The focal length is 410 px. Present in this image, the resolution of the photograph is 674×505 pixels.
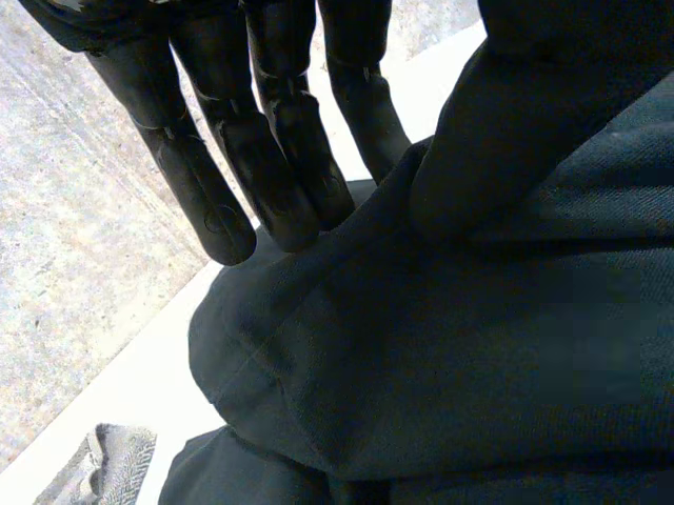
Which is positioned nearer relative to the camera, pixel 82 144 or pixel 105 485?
pixel 105 485

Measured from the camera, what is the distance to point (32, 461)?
452 millimetres

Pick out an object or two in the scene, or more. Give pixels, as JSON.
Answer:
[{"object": "dark cloth", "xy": [473, 348]}]

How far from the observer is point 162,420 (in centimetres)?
34.0

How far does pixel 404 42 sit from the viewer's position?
3.003ft

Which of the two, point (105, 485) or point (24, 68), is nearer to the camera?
point (105, 485)

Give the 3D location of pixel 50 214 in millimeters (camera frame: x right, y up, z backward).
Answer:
(-361, 53, -513)

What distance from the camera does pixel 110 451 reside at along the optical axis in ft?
1.036

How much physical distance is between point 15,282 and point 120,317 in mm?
125

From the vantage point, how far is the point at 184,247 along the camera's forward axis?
2.016 feet

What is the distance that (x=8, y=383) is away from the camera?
48.6 centimetres

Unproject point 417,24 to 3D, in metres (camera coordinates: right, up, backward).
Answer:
(0.182, 0.531, -0.941)

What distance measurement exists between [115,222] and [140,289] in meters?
0.098

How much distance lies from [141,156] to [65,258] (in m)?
0.170

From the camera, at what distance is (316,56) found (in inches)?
30.24

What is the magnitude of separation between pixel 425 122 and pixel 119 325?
0.484 metres

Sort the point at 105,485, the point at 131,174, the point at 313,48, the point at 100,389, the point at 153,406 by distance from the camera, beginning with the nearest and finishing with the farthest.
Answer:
the point at 105,485
the point at 153,406
the point at 100,389
the point at 131,174
the point at 313,48

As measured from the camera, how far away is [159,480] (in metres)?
0.276
